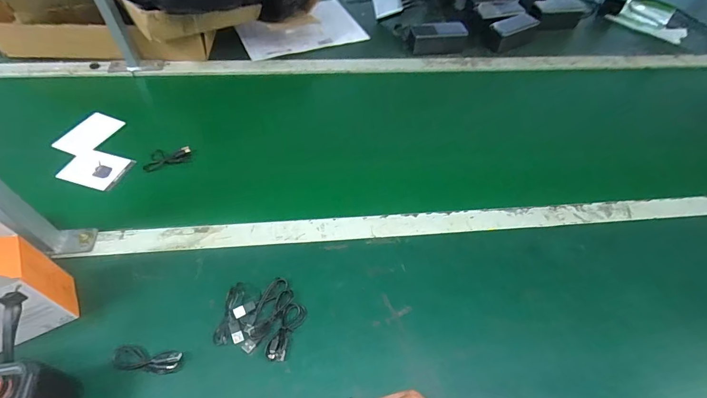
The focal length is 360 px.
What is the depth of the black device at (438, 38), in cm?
84.6
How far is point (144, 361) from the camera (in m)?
0.421
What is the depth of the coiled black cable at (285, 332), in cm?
45.6
